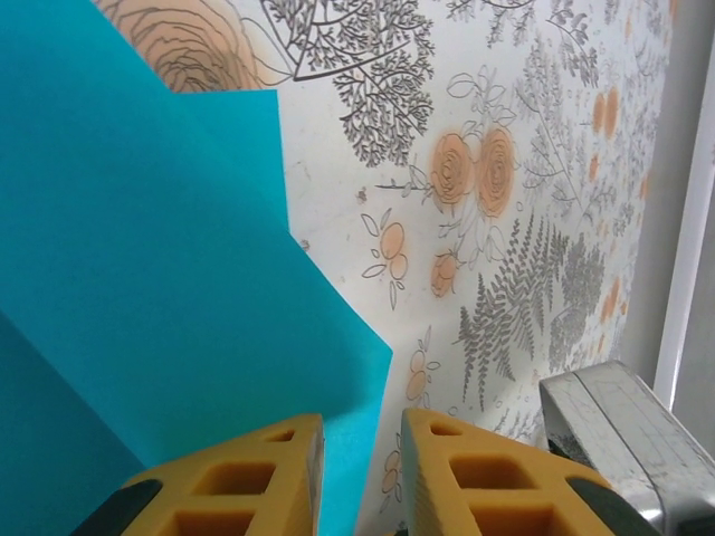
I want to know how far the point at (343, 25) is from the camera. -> I'd estimate 11.1cm.
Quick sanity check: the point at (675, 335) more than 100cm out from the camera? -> No
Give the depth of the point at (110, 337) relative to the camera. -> Close to 7.2cm.
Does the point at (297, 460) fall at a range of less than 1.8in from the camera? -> No
